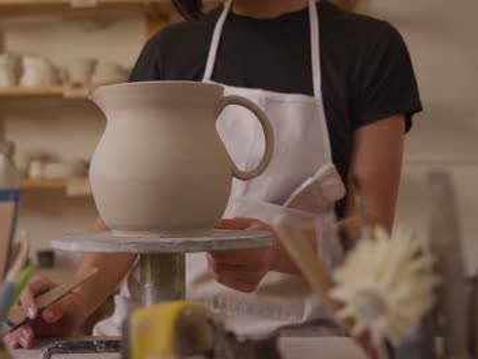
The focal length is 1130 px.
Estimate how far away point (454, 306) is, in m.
0.93
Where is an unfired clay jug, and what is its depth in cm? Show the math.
Position in the image: (166, 158)
Endpoints: (116, 234), (213, 84)
Size in the image = sqrt((213 - 116)^2 + (234 - 84)^2) = 179 px
Real size ≈ 19.6 cm
Depth = focal length * real size / size in the image = 1130 * 19.6 / 179 = 123.7 cm
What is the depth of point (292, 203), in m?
1.80
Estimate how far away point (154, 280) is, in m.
1.22
